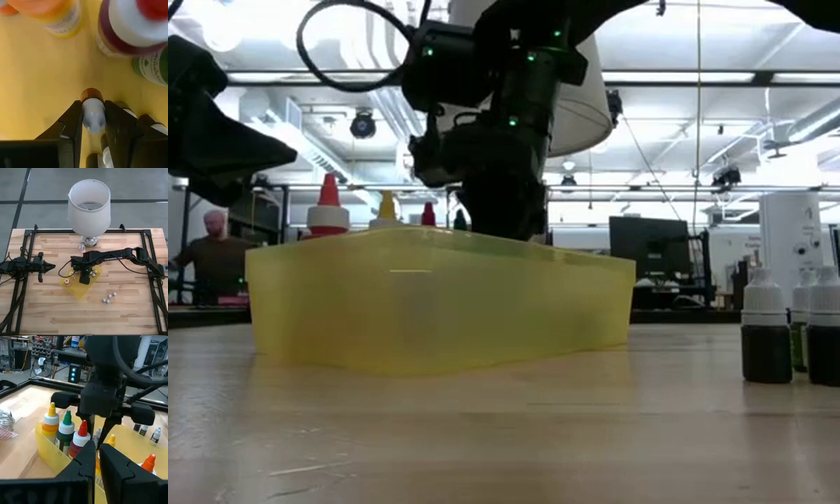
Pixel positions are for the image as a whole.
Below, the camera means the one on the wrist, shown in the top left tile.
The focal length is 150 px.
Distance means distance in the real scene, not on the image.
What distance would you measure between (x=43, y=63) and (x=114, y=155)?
0.103 m

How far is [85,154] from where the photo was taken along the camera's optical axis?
0.160 metres

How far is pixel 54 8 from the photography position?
6.9cm

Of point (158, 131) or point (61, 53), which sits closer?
point (158, 131)

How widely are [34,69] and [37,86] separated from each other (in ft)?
0.055

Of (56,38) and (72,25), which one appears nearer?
(72,25)

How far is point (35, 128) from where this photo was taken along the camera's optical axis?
0.158 meters

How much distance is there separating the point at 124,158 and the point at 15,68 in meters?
0.127

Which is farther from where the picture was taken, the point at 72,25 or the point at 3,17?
the point at 3,17

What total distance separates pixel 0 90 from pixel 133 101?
0.134 metres

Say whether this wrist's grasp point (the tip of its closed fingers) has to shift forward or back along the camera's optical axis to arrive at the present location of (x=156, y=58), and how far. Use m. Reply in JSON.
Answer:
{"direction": "back", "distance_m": 0.022}

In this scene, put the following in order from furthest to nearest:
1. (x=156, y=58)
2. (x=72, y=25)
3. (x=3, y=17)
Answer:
(x=3, y=17)
(x=72, y=25)
(x=156, y=58)

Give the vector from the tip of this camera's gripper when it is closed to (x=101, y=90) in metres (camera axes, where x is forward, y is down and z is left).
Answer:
(0.040, -0.012, -0.009)

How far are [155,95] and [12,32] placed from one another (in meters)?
0.150

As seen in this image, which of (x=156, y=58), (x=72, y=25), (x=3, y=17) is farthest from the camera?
(x=3, y=17)

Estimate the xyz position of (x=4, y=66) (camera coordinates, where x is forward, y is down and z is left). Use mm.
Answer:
(149, -17, 79)

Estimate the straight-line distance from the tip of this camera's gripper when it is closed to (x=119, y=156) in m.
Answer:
0.037

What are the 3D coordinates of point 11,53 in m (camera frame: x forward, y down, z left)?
(0.147, -0.030, 0.071)

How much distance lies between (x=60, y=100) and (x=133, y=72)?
0.076m

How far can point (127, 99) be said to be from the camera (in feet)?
0.489

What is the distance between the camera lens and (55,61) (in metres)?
0.146

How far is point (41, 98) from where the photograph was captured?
15.3 centimetres

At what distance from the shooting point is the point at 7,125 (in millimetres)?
159

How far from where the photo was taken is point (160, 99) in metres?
0.147

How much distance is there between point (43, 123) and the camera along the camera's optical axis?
0.514 feet

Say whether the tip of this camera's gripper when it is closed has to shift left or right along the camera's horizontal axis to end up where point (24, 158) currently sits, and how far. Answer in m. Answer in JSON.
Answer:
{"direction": "left", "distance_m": 0.023}

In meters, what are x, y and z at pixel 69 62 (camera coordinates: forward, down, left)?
(0.146, -0.021, 0.014)
